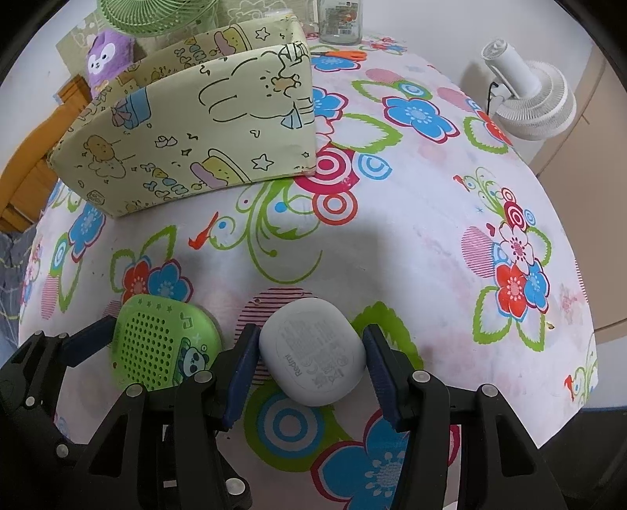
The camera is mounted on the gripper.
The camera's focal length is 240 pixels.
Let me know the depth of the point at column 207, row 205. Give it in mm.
approx. 165 mm

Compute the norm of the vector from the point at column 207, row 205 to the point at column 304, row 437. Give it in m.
approx. 0.167 m

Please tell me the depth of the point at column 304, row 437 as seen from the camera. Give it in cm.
approx. 10.8 cm

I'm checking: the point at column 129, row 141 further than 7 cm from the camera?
yep

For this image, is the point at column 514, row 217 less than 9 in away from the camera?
yep

